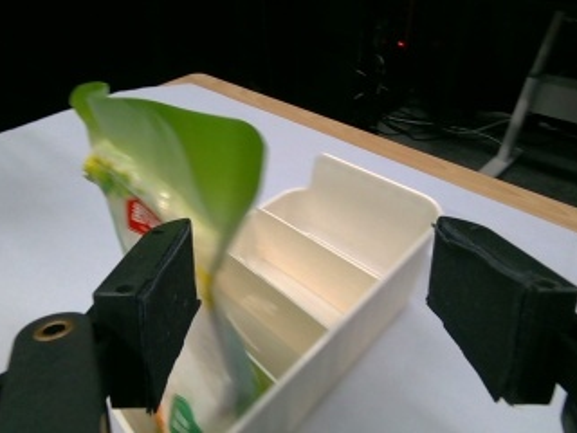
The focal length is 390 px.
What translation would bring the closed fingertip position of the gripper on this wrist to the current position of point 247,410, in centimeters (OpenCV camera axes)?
(-2.4, 7.8, 5.6)

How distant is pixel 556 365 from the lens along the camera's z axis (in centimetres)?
6.9

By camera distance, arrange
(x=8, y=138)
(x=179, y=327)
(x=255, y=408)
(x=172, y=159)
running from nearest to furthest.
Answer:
(x=179, y=327) < (x=172, y=159) < (x=255, y=408) < (x=8, y=138)

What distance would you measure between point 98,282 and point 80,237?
7.3cm

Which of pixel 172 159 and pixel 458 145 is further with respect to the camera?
pixel 458 145

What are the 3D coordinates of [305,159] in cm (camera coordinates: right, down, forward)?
(2.1, -7.3, 50.4)

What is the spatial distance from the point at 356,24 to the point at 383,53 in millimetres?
462

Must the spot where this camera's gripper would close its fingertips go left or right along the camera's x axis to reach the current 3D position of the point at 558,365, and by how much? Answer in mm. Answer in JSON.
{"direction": "right", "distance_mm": 40}

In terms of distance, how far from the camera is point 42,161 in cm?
50.4

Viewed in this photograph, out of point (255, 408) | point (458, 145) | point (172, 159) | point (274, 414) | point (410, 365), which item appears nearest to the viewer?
point (172, 159)

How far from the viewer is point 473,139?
1909 mm

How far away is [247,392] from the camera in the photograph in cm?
16.5

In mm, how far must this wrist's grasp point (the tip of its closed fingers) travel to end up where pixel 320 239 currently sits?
263

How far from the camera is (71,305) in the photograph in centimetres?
32.5

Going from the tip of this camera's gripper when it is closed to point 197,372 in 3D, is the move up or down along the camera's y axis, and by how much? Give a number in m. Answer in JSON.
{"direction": "down", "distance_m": 0.057}

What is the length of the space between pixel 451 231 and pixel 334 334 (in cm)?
12.7

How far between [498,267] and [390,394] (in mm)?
225

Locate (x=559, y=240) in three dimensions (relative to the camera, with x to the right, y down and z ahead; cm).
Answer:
(26.6, 2.4, 38.9)

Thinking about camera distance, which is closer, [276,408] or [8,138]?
[276,408]

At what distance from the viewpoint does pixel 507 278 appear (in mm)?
70

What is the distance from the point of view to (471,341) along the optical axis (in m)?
0.082

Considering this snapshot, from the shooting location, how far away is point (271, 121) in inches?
23.08

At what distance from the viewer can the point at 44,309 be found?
1.057ft

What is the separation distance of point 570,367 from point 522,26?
1.973 m

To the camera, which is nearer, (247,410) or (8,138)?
(247,410)

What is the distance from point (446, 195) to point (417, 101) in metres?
1.917

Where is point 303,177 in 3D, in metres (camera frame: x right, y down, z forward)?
(0.018, -0.046, 0.470)
